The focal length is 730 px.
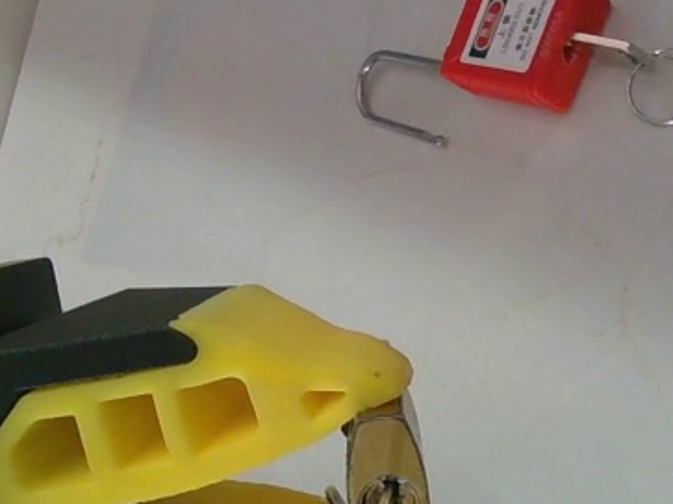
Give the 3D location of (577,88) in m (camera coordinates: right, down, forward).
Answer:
(0.079, -0.054, 0.241)

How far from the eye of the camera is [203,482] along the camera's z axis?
0.106 m

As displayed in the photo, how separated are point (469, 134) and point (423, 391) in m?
0.097

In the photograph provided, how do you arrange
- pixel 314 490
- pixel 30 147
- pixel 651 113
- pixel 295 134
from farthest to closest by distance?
pixel 30 147, pixel 295 134, pixel 314 490, pixel 651 113

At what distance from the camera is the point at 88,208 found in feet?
1.643

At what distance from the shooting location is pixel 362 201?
307mm

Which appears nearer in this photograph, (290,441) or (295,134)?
(290,441)

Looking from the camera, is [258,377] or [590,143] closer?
[258,377]

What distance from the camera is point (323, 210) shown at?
324mm

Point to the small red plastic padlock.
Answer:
[527, 39]

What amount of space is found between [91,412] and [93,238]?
403 mm

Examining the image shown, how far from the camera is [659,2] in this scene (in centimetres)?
22.8

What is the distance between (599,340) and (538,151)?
0.227 ft

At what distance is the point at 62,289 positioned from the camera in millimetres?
508

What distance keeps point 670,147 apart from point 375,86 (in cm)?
13.5

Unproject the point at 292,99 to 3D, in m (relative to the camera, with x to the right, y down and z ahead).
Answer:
(-0.021, -0.072, 0.356)

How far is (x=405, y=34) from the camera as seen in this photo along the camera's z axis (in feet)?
1.010

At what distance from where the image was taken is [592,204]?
230 millimetres
